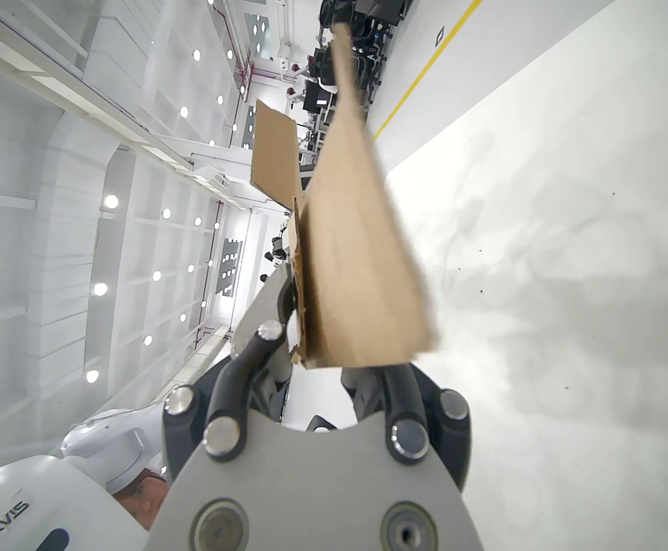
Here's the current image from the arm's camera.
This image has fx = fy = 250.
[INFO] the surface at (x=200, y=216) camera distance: 6.43 m.
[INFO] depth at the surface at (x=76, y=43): 2.78 m.
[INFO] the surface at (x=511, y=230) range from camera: 0.26 m.
